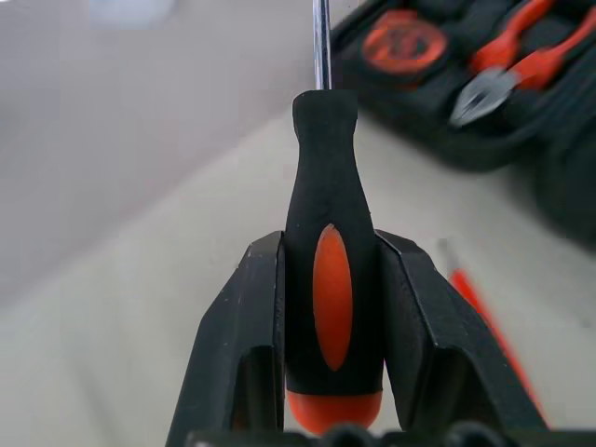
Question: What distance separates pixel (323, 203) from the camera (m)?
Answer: The depth is 0.083 m.

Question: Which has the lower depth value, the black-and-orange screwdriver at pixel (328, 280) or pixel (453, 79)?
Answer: The black-and-orange screwdriver at pixel (328, 280) is in front.

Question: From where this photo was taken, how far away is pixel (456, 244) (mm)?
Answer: Its depth is about 169 mm.

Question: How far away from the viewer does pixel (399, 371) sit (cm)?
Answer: Maybe 6.8 cm.

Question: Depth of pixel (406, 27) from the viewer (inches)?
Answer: I'd say 8.7 in.

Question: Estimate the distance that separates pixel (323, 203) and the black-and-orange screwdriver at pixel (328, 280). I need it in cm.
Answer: Best guess: 1.8 cm.

